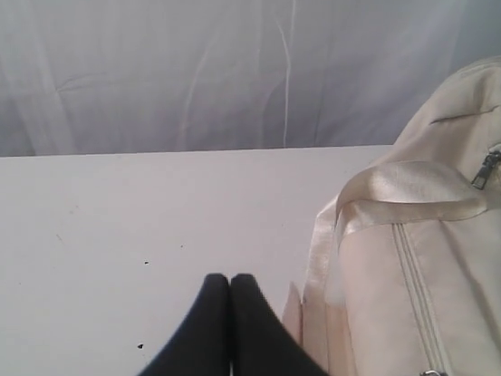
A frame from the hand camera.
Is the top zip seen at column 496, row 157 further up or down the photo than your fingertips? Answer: up
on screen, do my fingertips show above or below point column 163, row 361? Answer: above
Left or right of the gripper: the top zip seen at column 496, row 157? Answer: right
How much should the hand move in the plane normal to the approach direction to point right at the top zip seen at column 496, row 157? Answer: right 23.5 centimeters, then down 4.0 centimeters
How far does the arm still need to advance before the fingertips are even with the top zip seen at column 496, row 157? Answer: 27.1 centimeters
